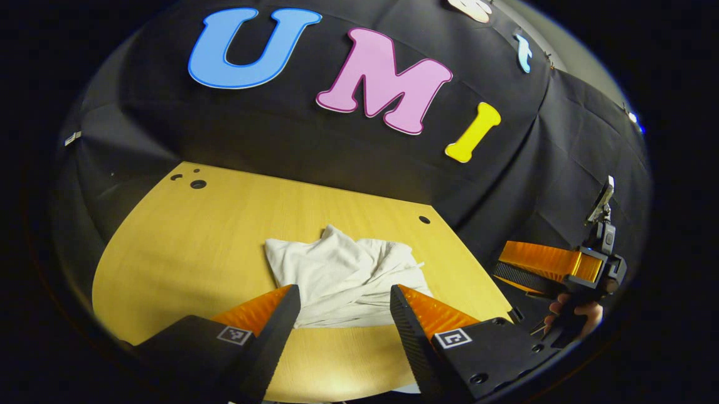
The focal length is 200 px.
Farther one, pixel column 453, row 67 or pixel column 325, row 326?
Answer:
pixel column 453, row 67
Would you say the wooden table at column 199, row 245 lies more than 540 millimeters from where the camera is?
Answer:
no
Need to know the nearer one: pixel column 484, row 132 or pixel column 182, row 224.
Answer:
pixel column 182, row 224
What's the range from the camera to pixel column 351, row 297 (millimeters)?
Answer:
358
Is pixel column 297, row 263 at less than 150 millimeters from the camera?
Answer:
no
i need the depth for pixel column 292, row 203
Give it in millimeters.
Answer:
587
